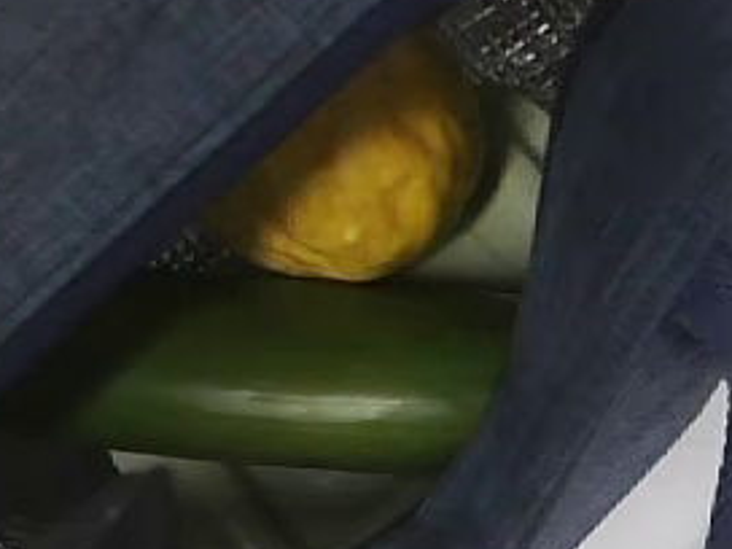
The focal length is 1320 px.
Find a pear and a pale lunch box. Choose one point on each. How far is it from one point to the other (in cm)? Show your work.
Pear: pixel (356, 176), depth ~ 26.9 cm
Pale lunch box: pixel (259, 518), depth ~ 29.1 cm
Offset across the image ~ 7.8 cm
Depth offset = 29.1 - 26.9 = 2.2 cm
Straight-line distance = sqrt(offset across the image**2 + depth offset**2) = sqrt(7.8**2 + 2.2**2) = 8.1 cm
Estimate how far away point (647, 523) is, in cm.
37.7
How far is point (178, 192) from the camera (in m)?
0.206
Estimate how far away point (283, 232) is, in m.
0.278
